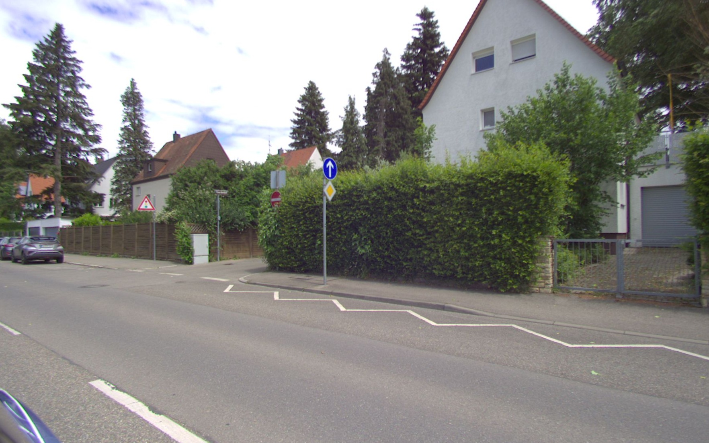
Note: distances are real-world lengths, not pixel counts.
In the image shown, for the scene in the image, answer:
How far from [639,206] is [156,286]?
1779cm

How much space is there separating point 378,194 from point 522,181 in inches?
151

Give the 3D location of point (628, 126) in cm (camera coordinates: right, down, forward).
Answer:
(775, -260, 1149)

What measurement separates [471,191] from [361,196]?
331cm

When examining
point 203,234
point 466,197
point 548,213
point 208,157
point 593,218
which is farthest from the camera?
point 208,157

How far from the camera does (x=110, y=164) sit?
182 ft

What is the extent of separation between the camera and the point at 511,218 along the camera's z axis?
9.06 meters

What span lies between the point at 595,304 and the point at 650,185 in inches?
419

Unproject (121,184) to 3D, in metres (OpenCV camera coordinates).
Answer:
(-27.65, -4.24, 47.08)

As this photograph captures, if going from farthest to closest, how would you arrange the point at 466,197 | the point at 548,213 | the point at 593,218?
the point at 593,218, the point at 466,197, the point at 548,213

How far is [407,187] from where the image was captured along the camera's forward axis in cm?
1066

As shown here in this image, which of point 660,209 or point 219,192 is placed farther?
point 219,192

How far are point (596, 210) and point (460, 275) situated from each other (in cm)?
521

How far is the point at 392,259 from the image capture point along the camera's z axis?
1110cm

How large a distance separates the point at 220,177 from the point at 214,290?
1137cm

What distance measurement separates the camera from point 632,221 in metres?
16.0

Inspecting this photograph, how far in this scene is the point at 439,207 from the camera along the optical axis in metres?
9.98

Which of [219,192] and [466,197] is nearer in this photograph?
[466,197]

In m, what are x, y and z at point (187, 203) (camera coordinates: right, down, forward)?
(-8.22, -0.89, 19.56)

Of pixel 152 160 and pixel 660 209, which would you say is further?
pixel 152 160

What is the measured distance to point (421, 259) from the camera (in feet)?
34.3

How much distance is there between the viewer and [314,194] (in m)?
12.9

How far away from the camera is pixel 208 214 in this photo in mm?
19563
